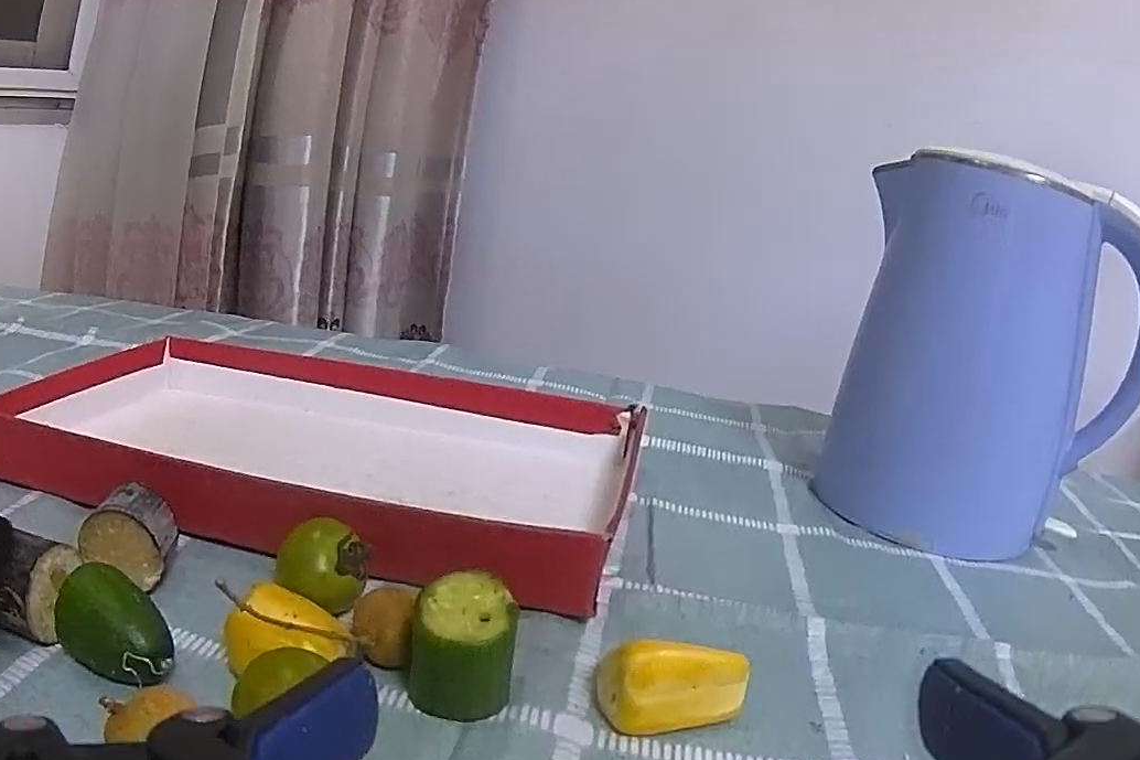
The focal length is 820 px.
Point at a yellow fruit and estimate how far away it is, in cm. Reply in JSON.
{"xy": [652, 684], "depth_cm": 24.7}
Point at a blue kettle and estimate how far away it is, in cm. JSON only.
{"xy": [952, 446], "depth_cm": 44.3}
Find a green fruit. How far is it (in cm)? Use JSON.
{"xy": [113, 630], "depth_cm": 20.6}
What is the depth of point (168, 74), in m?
0.801
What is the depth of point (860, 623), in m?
0.354
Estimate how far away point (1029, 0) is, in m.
0.905
